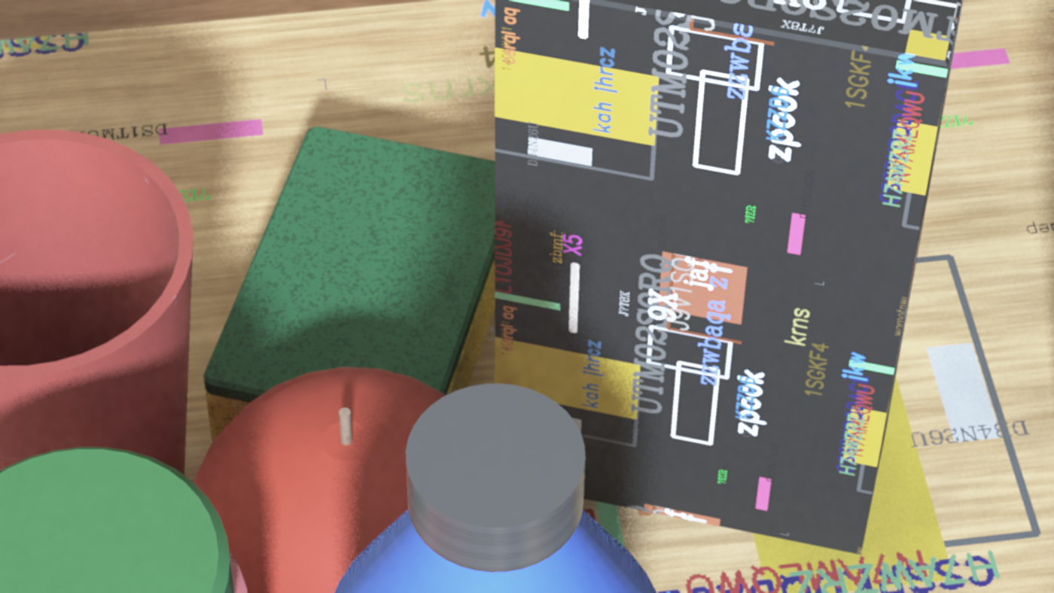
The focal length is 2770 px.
* **estimated 3D distance, the sponge at (363, 272) to the spot at pixel (471, 448) (millimetres):** 235
* **the spot at pixel (627, 364) depth estimate (millimetres):** 639
* **range to the spot at pixel (196, 523) (millimetres):** 524
* **depth of the sponge at (363, 272) (millimetres):** 695
* **depth at the spot at pixel (539, 32) (millimetres):** 564
* **deeper object, the spot at pixel (471, 448) vs the spot at pixel (769, 518):** spot at pixel (769, 518)
* **the spot at pixel (567, 114) camera depth (millimetres):** 581
* **camera range to the spot at pixel (668, 141) (millimetres):** 579
